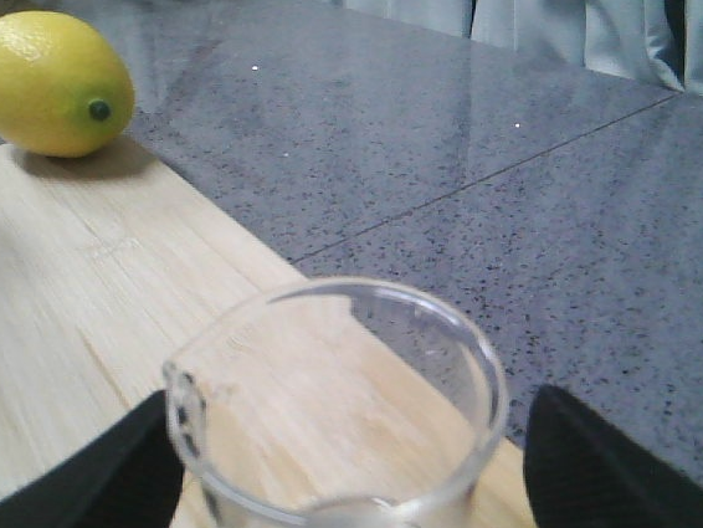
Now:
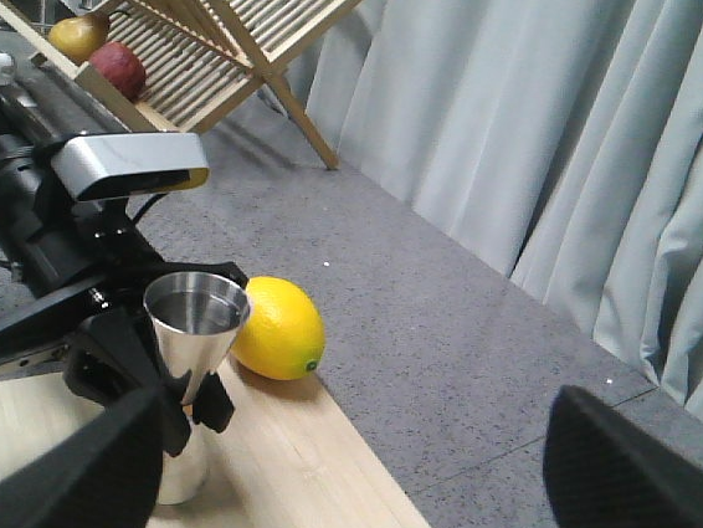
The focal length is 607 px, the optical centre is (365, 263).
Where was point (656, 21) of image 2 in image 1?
out of view
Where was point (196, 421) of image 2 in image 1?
out of view
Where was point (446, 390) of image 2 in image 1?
[368, 147]
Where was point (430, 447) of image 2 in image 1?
[336, 206]
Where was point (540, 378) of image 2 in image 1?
[510, 112]
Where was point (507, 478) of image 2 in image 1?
[455, 217]
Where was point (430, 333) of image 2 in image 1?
[350, 100]
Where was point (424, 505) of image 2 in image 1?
[318, 267]
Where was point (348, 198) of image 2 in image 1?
[254, 10]
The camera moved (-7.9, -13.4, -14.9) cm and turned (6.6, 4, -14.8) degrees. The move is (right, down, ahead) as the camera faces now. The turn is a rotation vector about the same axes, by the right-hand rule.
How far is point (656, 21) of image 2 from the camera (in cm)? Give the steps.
In image 1: out of view, so can't triangulate
Depth by eye: about 55.4 cm
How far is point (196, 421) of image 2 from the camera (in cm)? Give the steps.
In image 1: out of view, so can't triangulate
Depth by eye: about 30.5 cm
